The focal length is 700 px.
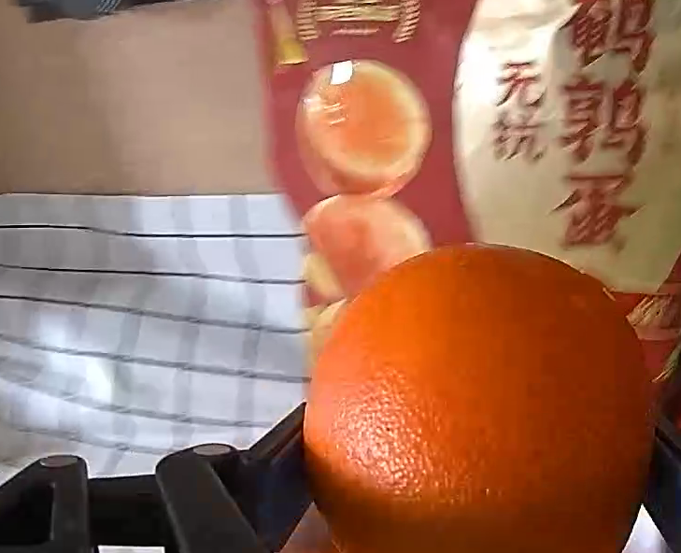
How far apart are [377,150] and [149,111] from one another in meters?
0.217

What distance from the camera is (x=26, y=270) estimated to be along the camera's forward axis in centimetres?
55.6

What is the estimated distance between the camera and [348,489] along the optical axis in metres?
0.103

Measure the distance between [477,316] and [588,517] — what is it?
35mm

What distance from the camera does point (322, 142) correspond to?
1.185ft

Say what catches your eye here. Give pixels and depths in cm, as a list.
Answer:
- big orange (478,423): 9.4 cm

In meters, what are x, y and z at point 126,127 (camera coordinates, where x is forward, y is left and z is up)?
(0.492, 0.161, 0.107)

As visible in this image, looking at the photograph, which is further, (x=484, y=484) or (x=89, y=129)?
(x=89, y=129)

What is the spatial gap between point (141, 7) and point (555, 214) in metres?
0.315

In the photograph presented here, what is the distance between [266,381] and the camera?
1.649ft

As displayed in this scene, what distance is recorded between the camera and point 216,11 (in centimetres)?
43.2

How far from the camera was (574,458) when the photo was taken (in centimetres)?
9.3

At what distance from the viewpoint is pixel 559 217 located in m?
0.311

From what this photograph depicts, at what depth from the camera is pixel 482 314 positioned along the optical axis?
10.1 centimetres

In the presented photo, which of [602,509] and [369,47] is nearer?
[602,509]

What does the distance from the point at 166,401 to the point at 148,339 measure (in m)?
0.048

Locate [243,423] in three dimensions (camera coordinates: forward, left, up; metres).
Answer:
(0.503, 0.074, -0.107)

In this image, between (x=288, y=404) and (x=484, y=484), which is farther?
(x=288, y=404)
